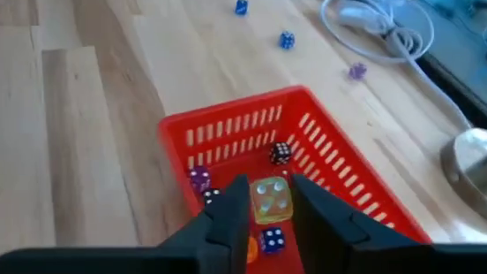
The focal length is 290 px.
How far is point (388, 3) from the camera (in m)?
0.395
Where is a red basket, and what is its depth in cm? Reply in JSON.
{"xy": [219, 136], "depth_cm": 20.0}
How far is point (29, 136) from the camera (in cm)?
20.6
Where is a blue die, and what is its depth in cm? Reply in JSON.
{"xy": [272, 238], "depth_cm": 18.3}
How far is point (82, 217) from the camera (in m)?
0.180
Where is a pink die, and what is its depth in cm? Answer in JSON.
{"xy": [199, 176], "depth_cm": 19.8}
